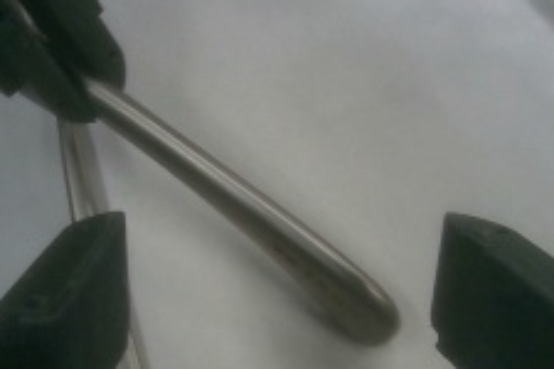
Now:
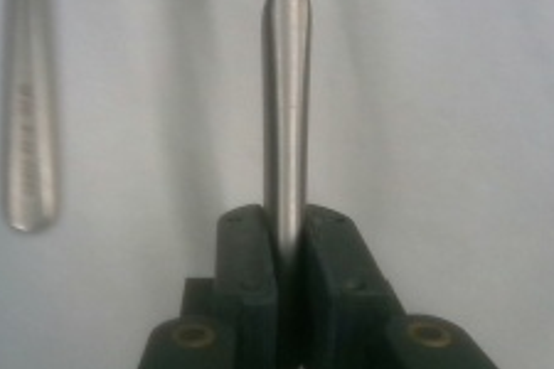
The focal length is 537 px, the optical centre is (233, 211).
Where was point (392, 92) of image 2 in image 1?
hidden
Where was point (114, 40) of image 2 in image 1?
[175, 264]
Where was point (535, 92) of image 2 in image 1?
out of view
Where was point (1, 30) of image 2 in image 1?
hidden
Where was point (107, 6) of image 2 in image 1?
[161, 234]
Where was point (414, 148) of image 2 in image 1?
hidden
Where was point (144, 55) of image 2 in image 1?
[205, 271]
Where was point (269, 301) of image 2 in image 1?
on the gripper
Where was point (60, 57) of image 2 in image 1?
[131, 294]
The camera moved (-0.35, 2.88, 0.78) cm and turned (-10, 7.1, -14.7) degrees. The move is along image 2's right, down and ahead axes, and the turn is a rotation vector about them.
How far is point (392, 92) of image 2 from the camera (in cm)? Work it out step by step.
In image 1: hidden, so can't triangulate
Depth by eye ≈ 15.5 cm
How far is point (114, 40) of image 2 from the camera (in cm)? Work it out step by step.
In image 1: (175, 264)
Lens distortion: small
Without the rotation = (175, 264) rotated by (10, -7.1, 14.7) degrees = (107, 146)
Disparity in y = 146 − 40 = 106 px
Pixels from centre = 146 − 211 = -65 px
Depth = (focal length × move down − pixels from centre × move ahead) ÷ disparity = (537 × 2.88 − (-65) × 0.78) ÷ 106 = (1546.56 − (-50.7)) ÷ 106 = 1597.26 ÷ 106 = 15.1 cm
